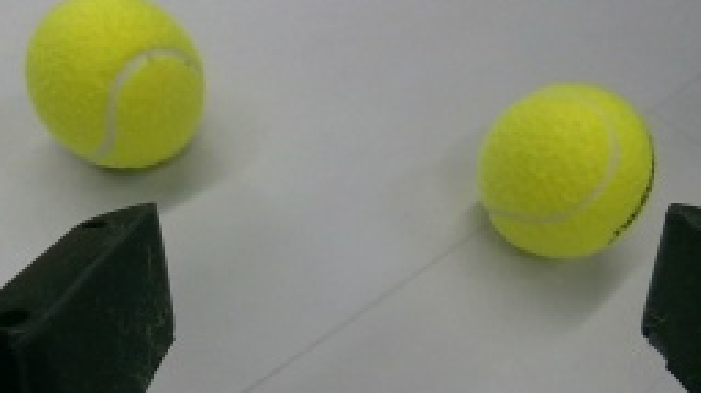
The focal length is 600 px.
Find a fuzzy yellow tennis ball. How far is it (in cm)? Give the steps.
Pixel: (114, 61)
Edge pixels: (26, 78), (202, 78)
Apparent size = 202 - 26 = 176 px
Actual size: about 6.2 cm
Distance from the camera = focal length * actual size / apparent size = 600 * 6.2 / 176 = 21.1 cm
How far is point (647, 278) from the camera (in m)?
0.247
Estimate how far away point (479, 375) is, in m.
0.210
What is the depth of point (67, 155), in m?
0.252
